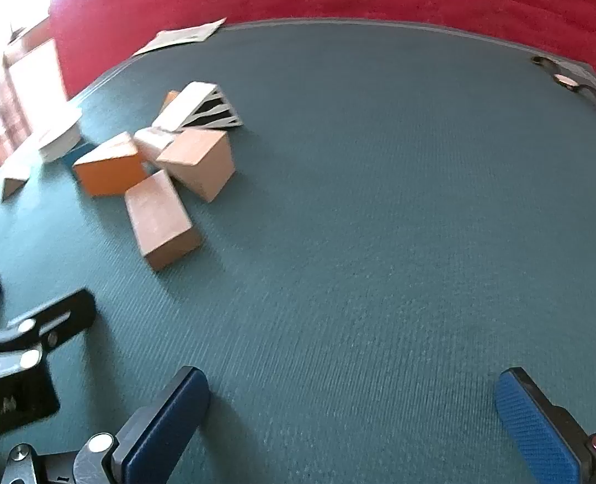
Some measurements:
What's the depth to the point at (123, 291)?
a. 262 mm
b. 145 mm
b.
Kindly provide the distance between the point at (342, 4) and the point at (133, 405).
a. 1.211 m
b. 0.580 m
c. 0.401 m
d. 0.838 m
b.
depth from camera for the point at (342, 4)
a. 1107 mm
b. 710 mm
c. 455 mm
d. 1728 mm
c.
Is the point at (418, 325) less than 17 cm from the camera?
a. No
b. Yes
b.
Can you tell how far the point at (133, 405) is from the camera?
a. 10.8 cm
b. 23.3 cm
a.
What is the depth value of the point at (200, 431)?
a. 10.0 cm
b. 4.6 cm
a.
